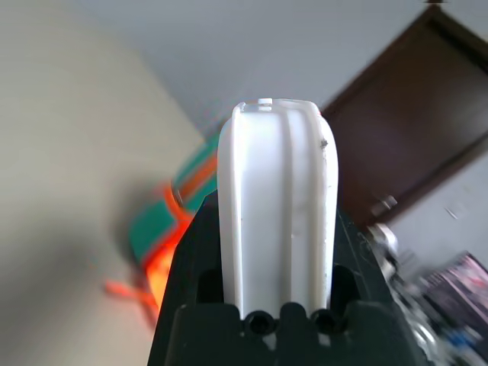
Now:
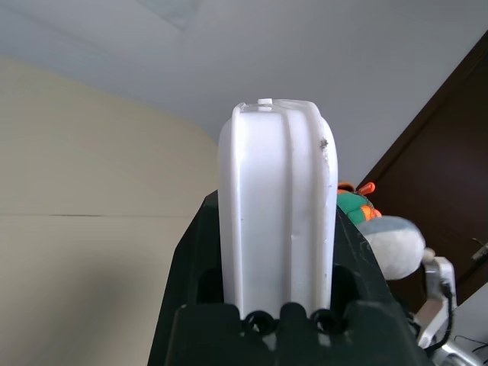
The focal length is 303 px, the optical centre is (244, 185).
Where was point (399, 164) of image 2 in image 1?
[335, 113]
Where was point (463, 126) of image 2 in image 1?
[396, 86]
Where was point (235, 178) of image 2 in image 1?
moved
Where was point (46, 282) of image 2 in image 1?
out of view
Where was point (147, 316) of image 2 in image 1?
[69, 219]
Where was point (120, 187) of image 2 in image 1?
[38, 77]
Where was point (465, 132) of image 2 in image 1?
[397, 93]
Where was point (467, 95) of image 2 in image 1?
[406, 57]
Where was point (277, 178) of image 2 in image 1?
moved
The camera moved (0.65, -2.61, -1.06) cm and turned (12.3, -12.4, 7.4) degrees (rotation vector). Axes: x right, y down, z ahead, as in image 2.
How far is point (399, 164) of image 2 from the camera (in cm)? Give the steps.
Match in image 1: (335, 113)
Lens distortion: small
With the camera's turn undone = (335, 113) rotated by (-12.3, 12.4, -7.4) degrees = (401, 160)
Shift in y = 160 − 164 = -4 px, too small to triangulate
Depth ≈ 213.0 cm
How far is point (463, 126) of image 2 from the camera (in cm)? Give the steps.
Match in image 1: (396, 86)
Lens distortion: small
With the camera's turn undone = (396, 86) rotated by (-12.3, 12.4, -7.4) degrees = (466, 121)
Shift in y = 121 − 126 = -5 px, too small to triangulate
Depth ≈ 191.5 cm
